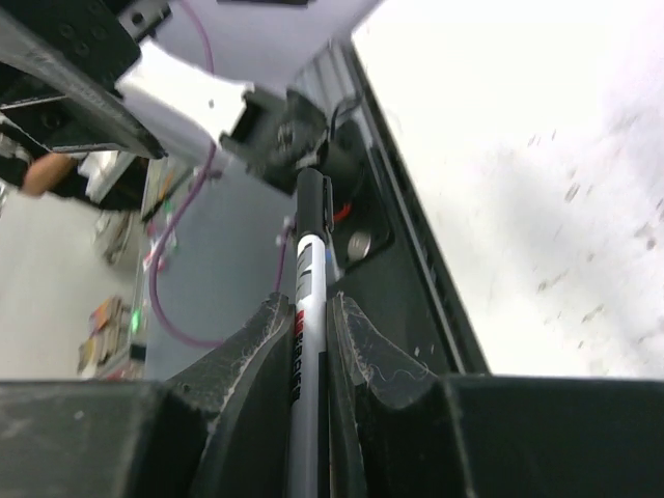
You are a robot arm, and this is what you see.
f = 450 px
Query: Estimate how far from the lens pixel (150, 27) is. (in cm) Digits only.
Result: 20.1
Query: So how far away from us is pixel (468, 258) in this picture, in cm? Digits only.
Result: 36.8
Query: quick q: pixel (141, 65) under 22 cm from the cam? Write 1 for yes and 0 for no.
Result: 0
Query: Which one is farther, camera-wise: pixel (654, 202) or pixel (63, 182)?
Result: pixel (63, 182)
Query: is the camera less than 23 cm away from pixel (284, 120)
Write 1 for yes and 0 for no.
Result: 0
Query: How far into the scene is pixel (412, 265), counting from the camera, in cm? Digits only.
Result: 40.4
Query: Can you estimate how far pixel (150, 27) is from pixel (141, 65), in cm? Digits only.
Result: 29.5
